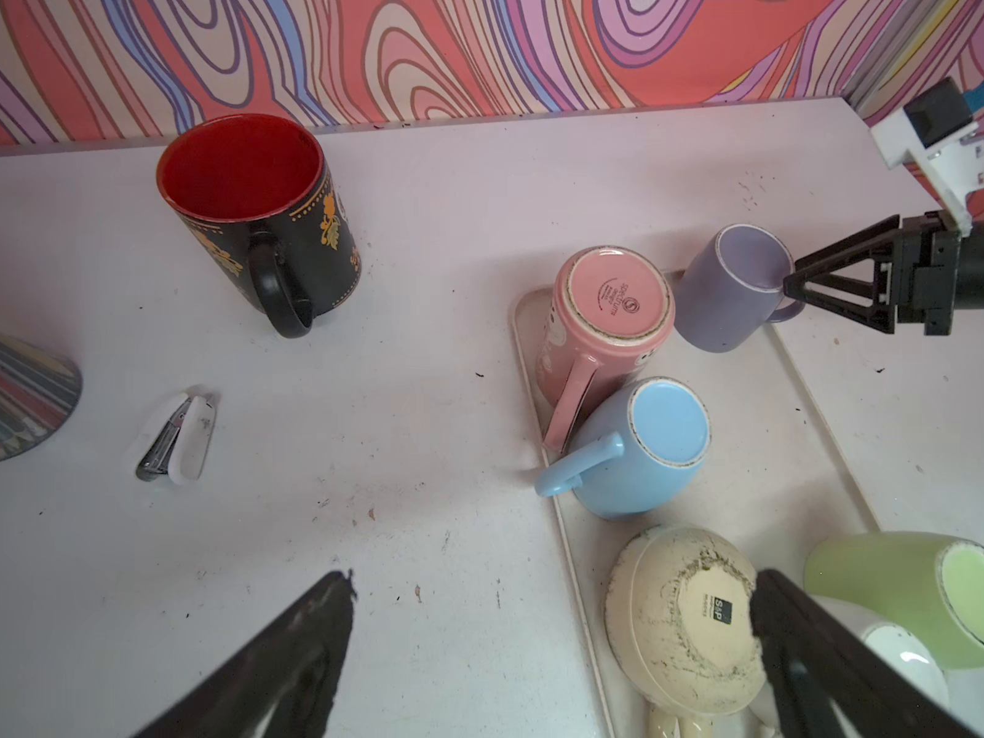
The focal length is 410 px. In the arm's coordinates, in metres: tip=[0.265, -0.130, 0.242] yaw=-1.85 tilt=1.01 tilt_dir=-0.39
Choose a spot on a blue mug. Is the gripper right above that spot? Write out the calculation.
Blue mug: pixel (640, 444)
Spot straight below the gripper: (494, 618)
Offset right in the image: about 0.076 m
Offset up in the image: about 0.082 m
Image right, in the arm's axes = (cos(yaw), sin(yaw)) = (cos(-1.85), sin(-1.85)) = (-0.276, -0.961)
Image up, in the arm's axes = (-sin(yaw), cos(yaw)) = (0.961, -0.276)
Move = offset right * image right + offset up * image up = 0.076 * (-0.276, -0.961) + 0.082 * (0.961, -0.276) = (0.058, -0.096) m
Goal = tip + move = (0.265, -0.130) + (0.058, -0.096) = (0.323, -0.226) m
Distance to move = sqrt(0.058^2 + (-0.096)^2) = 0.112 m
Lined up (within 0.02 m)? 0.112 >= 0.02, so no
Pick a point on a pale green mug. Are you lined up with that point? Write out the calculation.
Pale green mug: pixel (931, 580)
Spot straight below the gripper: (494, 618)
Offset right in the image: about 0.253 m
Offset up in the image: about 0.014 m
Image right, in the arm's axes = (cos(yaw), sin(yaw)) = (cos(-1.85), sin(-1.85)) = (-0.276, -0.961)
Image up, in the arm's axes = (-sin(yaw), cos(yaw)) = (0.961, -0.276)
Move = offset right * image right + offset up * image up = 0.253 * (-0.276, -0.961) + 0.014 * (0.961, -0.276) = (-0.056, -0.247) m
Goal = tip + move = (0.265, -0.130) + (-0.056, -0.247) = (0.209, -0.377) m
Distance to move = sqrt((-0.056)^2 + (-0.247)^2) = 0.253 m
Lined up (within 0.02 m)? 0.253 >= 0.02, so no
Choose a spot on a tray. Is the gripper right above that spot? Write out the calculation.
Tray: pixel (771, 493)
Spot straight below the gripper: (494, 618)
Offset right in the image: about 0.235 m
Offset up in the image: about 0.086 m
Image right, in the arm's axes = (cos(yaw), sin(yaw)) = (cos(-1.85), sin(-1.85)) = (-0.276, -0.961)
Image up, in the arm's axes = (-sin(yaw), cos(yaw)) = (0.961, -0.276)
Move = offset right * image right + offset up * image up = 0.235 * (-0.276, -0.961) + 0.086 * (0.961, -0.276) = (0.018, -0.250) m
Goal = tip + move = (0.265, -0.130) + (0.018, -0.250) = (0.283, -0.380) m
Distance to move = sqrt(0.018^2 + (-0.250)^2) = 0.251 m
Lined up (within 0.02 m)? 0.251 >= 0.02, so no
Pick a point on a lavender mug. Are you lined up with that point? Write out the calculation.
Lavender mug: pixel (730, 283)
Spot straight below the gripper: (494, 618)
Offset right in the image: about 0.181 m
Offset up in the image: about 0.227 m
Image right, in the arm's axes = (cos(yaw), sin(yaw)) = (cos(-1.85), sin(-1.85)) = (-0.276, -0.961)
Image up, in the arm's axes = (-sin(yaw), cos(yaw)) = (0.961, -0.276)
Move = offset right * image right + offset up * image up = 0.181 * (-0.276, -0.961) + 0.227 * (0.961, -0.276) = (0.168, -0.237) m
Goal = tip + move = (0.265, -0.130) + (0.168, -0.237) = (0.433, -0.367) m
Distance to move = sqrt(0.168^2 + (-0.237)^2) = 0.291 m
Lined up (within 0.02 m)? 0.291 >= 0.02, so no
